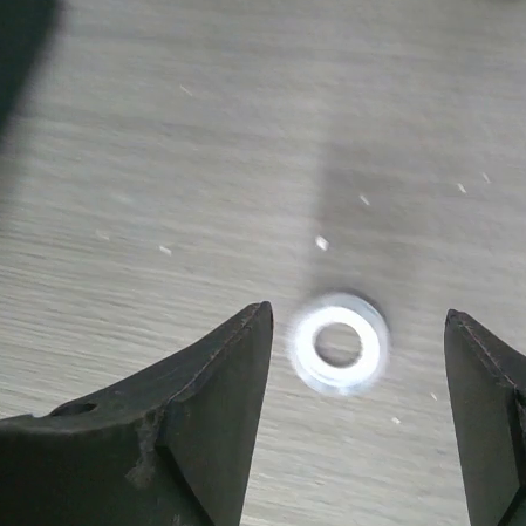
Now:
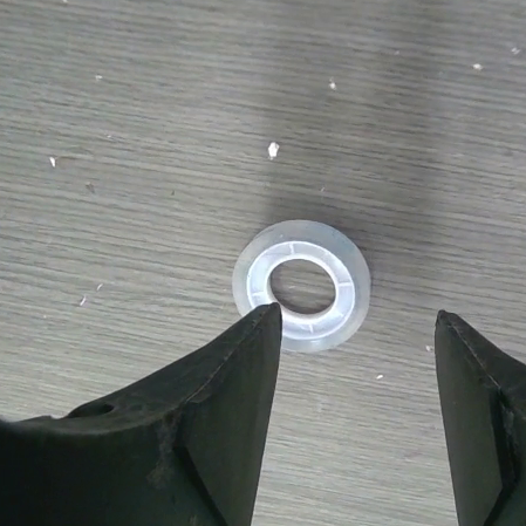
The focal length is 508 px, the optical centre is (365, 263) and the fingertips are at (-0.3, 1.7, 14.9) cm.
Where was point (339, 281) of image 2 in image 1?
[366, 339]
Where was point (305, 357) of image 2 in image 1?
[337, 404]
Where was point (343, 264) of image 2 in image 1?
[370, 325]
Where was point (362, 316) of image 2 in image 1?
[383, 368]
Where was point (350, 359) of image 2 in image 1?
[374, 405]
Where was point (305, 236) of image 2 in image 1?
[341, 304]
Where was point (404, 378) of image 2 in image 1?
[418, 423]
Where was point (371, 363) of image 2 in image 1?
[391, 409]
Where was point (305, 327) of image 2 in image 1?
[338, 376]
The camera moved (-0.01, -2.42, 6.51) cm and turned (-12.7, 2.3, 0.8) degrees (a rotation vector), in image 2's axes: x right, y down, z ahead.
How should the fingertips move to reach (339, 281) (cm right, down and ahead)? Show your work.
Match in image 1: (366, 339)
Lens distortion: small
Without the rotation = (366, 339) rotated by (12.7, -2.3, -0.8) degrees = (346, 226)
Shift in y = 226 - 281 = -55 px
Pixels from centre = 226 - 263 = -37 px
Depth = (focal length * move down - pixels from centre * move ahead) / shift = (508 * (-2.42) - (-37) * 6.51) / (-55) = (-1229.36 - (-240.87)) / (-55) = -988.49 / (-55) = 18.0 cm
Right of the camera = (x - centre x) * depth / focal length = (339 - 365) * 18.0 / 508 = -0.9 cm
Down from the camera = (y - centre y) * depth / focal length = (281 - 263) * 18.0 / 508 = 0.6 cm
From the fingertips = (right, down, depth) - fingertips = (-0.9, 0.6, 18.0) - (-0.3, 1.7, 14.9) = (-0.6, -1.1, 3.1) cm
Is that point where the fingertips would close? no
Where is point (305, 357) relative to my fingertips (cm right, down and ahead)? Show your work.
Match in image 1: (337, 404)
Lens distortion: small
Without the rotation = (337, 404) rotated by (12.7, -2.3, -0.8) degrees = (319, 289)
Shift in y = 289 - 357 = -68 px
Pixels from centre = 289 - 263 = 26 px
Depth = (focal length * move down - pixels from centre * move ahead) / shift = (508 * (-2.42) - 26 * 6.51) / (-68) = (-1229.36 - 169.26) / (-68) = -1398.62 / (-68) = 20.6 cm
Right of the camera = (x - centre x) * depth / focal length = (305 - 365) * 20.6 / 508 = -2.4 cm
Down from the camera = (y - centre y) * depth / focal length = (357 - 263) * 20.6 / 508 = 3.8 cm
From the fingertips = (right, down, depth) - fingertips = (-2.4, 3.8, 20.6) - (-0.3, 1.7, 14.9) = (-2.1, 2.1, 5.7) cm
Is that point where the fingertips would close? no
